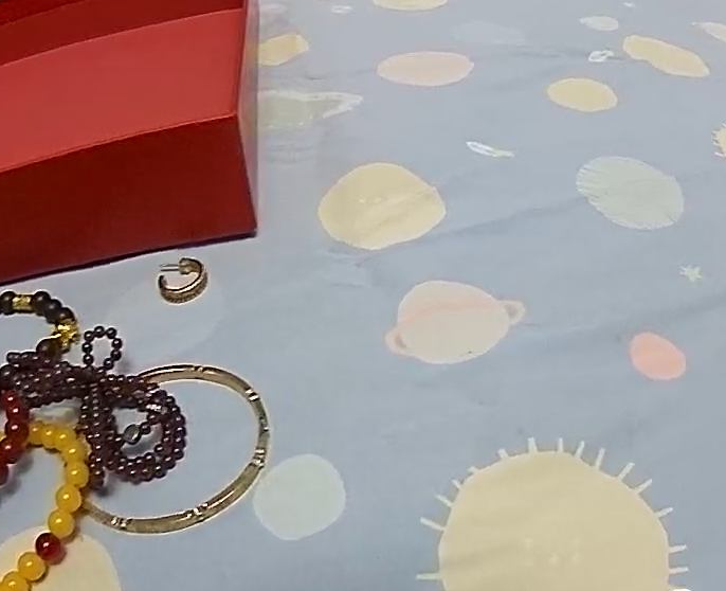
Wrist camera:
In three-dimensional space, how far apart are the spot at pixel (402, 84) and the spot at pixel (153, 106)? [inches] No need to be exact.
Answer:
5 inches
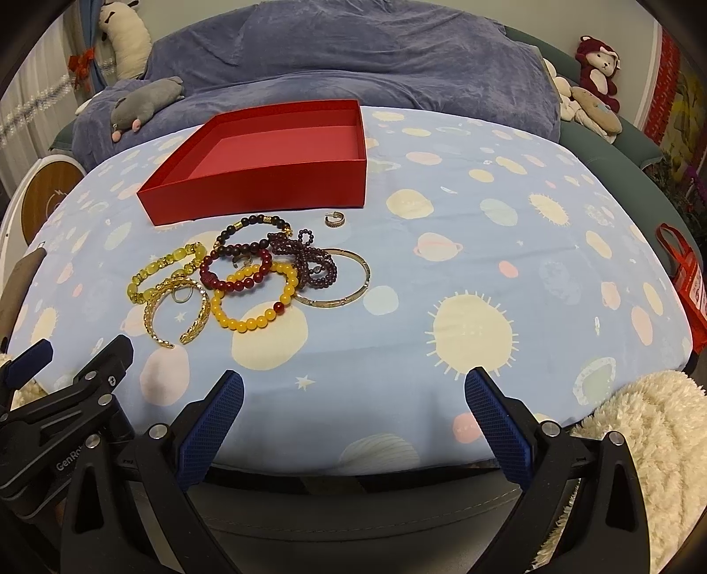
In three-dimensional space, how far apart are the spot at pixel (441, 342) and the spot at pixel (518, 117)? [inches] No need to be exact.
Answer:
45 inches
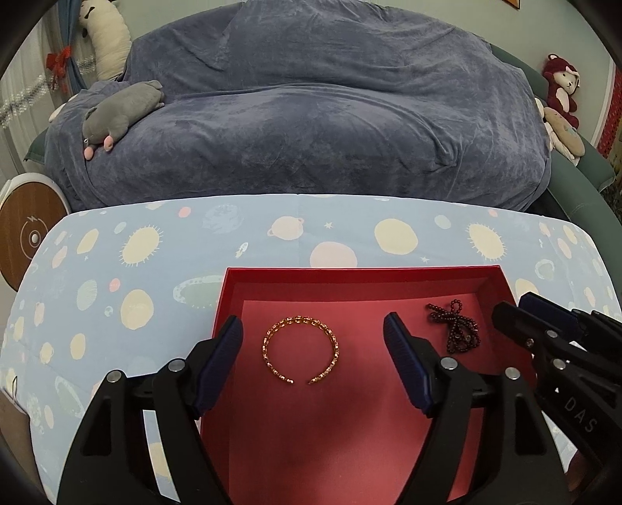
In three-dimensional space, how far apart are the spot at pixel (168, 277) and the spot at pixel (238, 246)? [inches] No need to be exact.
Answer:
3 inches
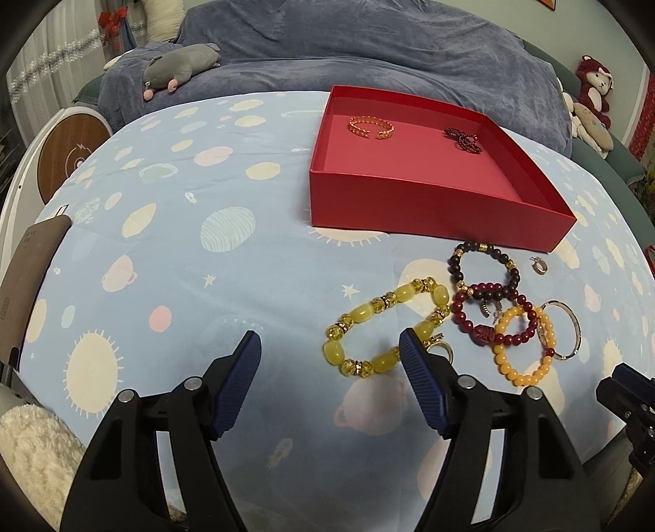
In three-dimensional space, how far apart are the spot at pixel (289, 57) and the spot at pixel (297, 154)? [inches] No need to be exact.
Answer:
44 inches
